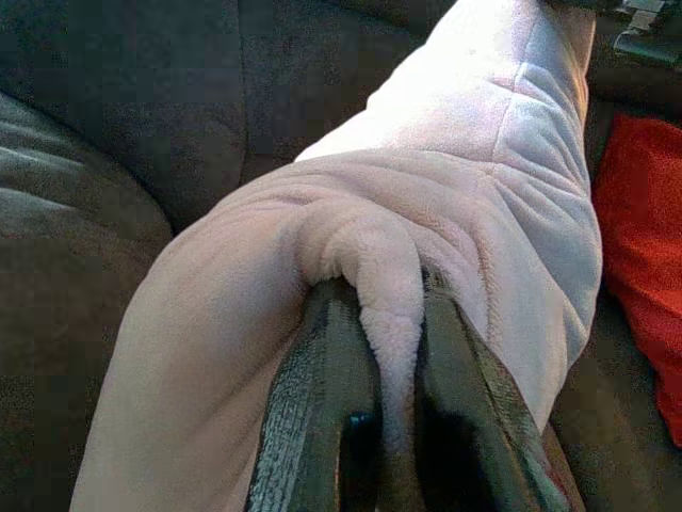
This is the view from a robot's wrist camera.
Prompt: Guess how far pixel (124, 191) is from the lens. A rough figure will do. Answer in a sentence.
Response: The camera sees pixel (124, 191) at a depth of 48 cm.

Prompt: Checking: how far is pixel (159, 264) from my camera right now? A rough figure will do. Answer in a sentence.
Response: In this image, the depth of pixel (159, 264) is roughly 11 cm.

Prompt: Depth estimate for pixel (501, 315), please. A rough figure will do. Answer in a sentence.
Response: The picture puts pixel (501, 315) at a depth of 10 cm.

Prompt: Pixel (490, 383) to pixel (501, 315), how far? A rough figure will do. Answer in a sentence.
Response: The direct distance between pixel (490, 383) and pixel (501, 315) works out to 4 cm.

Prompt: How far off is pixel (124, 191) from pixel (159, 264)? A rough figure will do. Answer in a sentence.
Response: As the crow flies, pixel (159, 264) to pixel (124, 191) is 42 cm.

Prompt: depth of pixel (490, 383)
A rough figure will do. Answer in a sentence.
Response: Relative to the camera, pixel (490, 383) sits at a depth of 6 cm.

